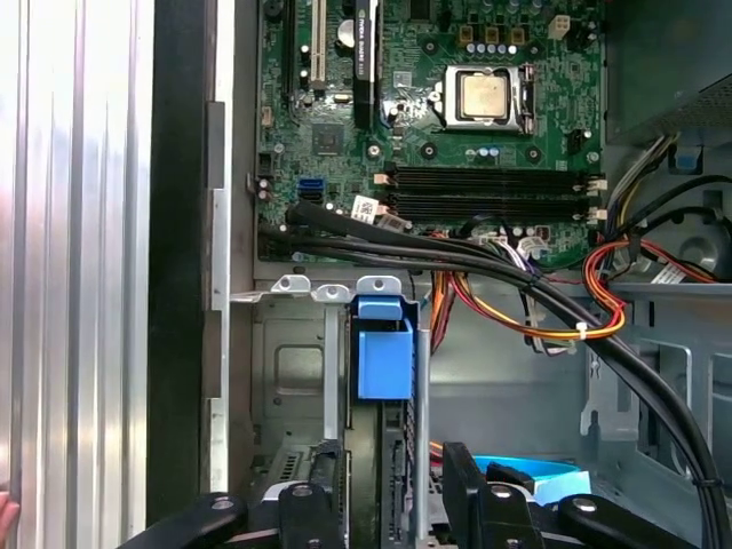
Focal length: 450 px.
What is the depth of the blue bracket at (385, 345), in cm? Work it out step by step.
True span ~ 4.0 cm
Opposite edges: (385, 296), (385, 399)
Span in pixels = 399 - 296 = 103 px
Depth = focal length * true span / span in pixels = 450 * 4.0 / 103 = 17.5 cm
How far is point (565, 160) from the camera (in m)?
0.32
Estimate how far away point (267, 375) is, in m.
0.33
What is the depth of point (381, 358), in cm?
17.5
